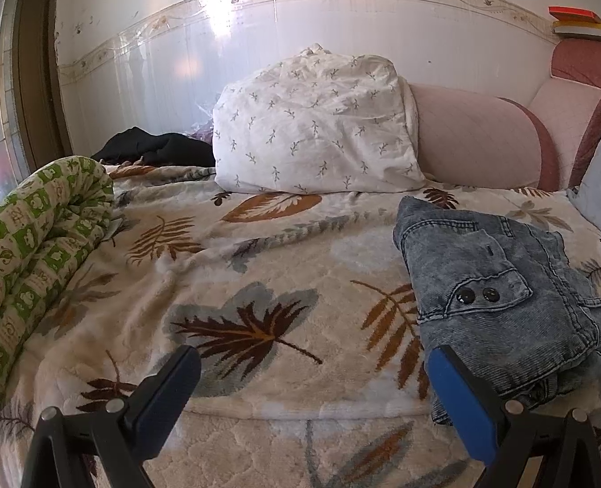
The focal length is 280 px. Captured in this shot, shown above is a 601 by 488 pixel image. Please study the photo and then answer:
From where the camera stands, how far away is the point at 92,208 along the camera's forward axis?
0.375 meters

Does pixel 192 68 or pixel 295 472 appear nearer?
pixel 295 472

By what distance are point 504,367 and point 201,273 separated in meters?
0.297

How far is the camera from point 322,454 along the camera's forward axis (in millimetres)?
132

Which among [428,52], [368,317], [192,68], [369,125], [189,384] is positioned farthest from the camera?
[192,68]

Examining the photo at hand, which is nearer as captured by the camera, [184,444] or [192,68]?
[184,444]

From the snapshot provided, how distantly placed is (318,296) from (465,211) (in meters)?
0.180

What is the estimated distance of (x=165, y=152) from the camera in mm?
524

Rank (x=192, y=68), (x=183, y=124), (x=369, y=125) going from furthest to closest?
(x=183, y=124) → (x=192, y=68) → (x=369, y=125)

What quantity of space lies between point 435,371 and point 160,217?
46.3 cm

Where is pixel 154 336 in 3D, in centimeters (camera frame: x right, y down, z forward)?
(-13.8, 8.3, 22.0)

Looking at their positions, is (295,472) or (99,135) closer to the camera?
(295,472)

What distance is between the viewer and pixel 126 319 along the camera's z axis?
0.755 feet

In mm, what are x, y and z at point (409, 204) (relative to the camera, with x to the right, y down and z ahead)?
(115, -43, 273)

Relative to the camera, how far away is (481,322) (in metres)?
0.148

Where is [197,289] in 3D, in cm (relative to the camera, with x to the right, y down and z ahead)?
(-11.0, 4.7, 27.5)

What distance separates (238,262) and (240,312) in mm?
79

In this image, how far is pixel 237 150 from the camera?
463mm

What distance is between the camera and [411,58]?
0.620 m

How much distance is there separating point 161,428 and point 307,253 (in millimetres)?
261

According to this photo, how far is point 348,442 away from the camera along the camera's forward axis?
13.7 cm

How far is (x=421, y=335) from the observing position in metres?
0.176

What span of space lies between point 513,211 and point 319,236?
0.361 meters
